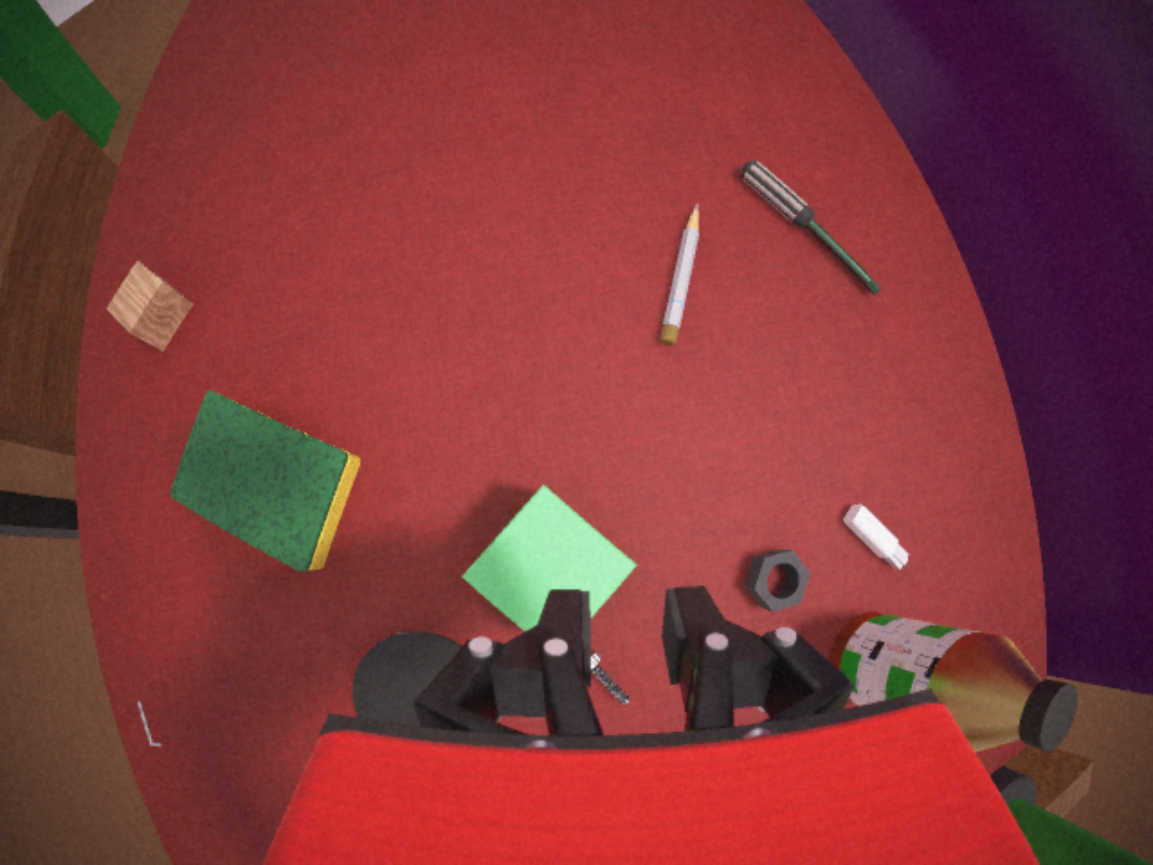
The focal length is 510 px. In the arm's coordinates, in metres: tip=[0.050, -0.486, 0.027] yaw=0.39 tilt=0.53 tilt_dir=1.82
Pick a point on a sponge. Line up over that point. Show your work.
Sponge: pixel (265, 482)
Spot straight below the gripper: (589, 574)
Gap right in the image ≈ -0.176 m
Gap up in the image ≈ 0.040 m
Image right, in the arm's axes = (cos(yaw), sin(yaw)) = (cos(0.39), sin(0.39)) = (0.925, 0.380)
Image up, in the arm's axes = (-sin(yaw), cos(yaw)) = (-0.380, 0.925)
Move = gap right × image right + gap up × image up = -0.176 × (0.925, 0.380) + 0.040 × (-0.380, 0.925) = (-0.178, -0.030) m
Goal = tip + move = (0.050, -0.486) + (-0.178, -0.030) = (-0.128, -0.516) m
Length of the move = √((-0.178)² + (-0.030)²) = 0.181 m
Lined up already (within 0.02 m)? 0.181 ≥ 0.02, so no
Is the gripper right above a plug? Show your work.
Plug: pixel (876, 536)
Spot straight below the gripper: (589, 574)
Gap right in the image ≈ 0.184 m
Gap up in the image ≈ 0.008 m
Image right, in the arm's axes = (cos(yaw), sin(yaw)) = (cos(0.39), sin(0.39)) = (0.925, 0.380)
Image up, in the arm's axes = (-sin(yaw), cos(yaw)) = (-0.380, 0.925)
Move = gap right × image right + gap up × image up = 0.184 × (0.925, 0.380) + 0.008 × (-0.380, 0.925) = (0.167, 0.077) m
Goal = tip + move = (0.050, -0.486) + (0.167, 0.077) = (0.217, -0.409) m
Length of the move = √(0.167² + 0.077²) = 0.184 m
Lined up (within 0.02 m)? 0.184 ≥ 0.02, so no
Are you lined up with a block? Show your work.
Block: pixel (546, 561)
Spot straight below the gripper: (589, 574)
Gap right in the image ≈ -0.019 m
Gap up in the image ≈ 0.006 m
Image right, in the arm's axes = (cos(yaw), sin(yaw)) = (cos(0.39), sin(0.39)) = (0.925, 0.380)
Image up, in the arm's axes = (-sin(yaw), cos(yaw)) = (-0.380, 0.925)
Move = gap right × image right + gap up × image up = -0.019 × (0.925, 0.380) + 0.006 × (-0.380, 0.925) = (-0.020, -0.002) m
Goal = tip + move = (0.050, -0.486) + (-0.020, -0.002) = (0.030, -0.488) m
Length of the move = √((-0.020)² + (-0.002)²) = 0.02010 m
Lined up (within 0.02 m)? 0.02010 ≥ 0.02, so no
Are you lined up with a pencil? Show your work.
Pencil: pixel (680, 282)
Spot straight below the gripper: (589, 574)
Gap right in the image ≈ 0.062 m
Gap up in the image ≈ 0.167 m
Image right, in the arm's axes = (cos(yaw), sin(yaw)) = (cos(0.39), sin(0.39)) = (0.925, 0.380)
Image up, in the arm's axes = (-sin(yaw), cos(yaw)) = (-0.380, 0.925)
Move = gap right × image right + gap up × image up = 0.062 × (0.925, 0.380) + 0.167 × (-0.380, 0.925) = (-0.006, 0.178) m
Goal = tip + move = (0.050, -0.486) + (-0.006, 0.178) = (0.044, -0.308) m
Length of the move = √((-0.006)² + 0.178²) = 0.178 m
Lined up (within 0.02 m)? 0.178 ≥ 0.02, so no
